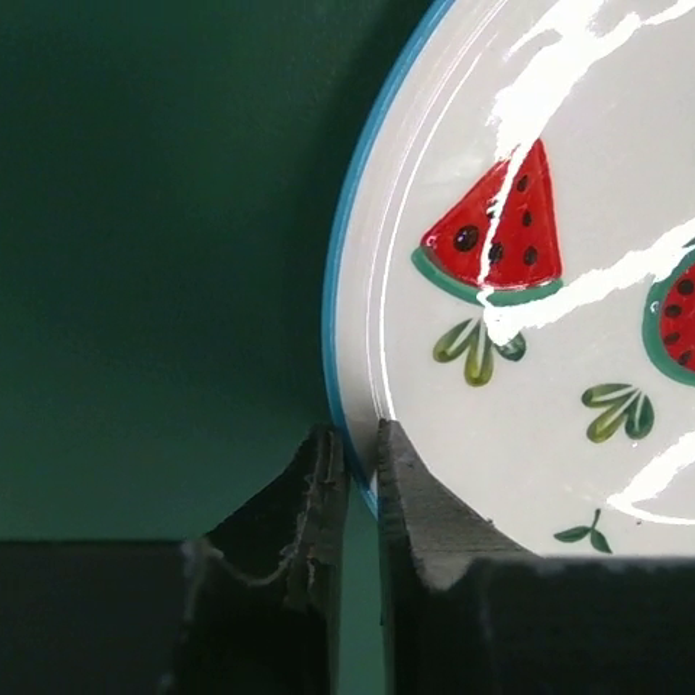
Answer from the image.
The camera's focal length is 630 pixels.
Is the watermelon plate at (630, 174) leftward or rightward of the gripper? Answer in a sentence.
Pretty sure it's right.
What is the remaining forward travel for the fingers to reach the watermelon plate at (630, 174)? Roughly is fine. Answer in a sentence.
I'd say 33 mm.
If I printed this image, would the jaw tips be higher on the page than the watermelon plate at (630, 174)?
No.
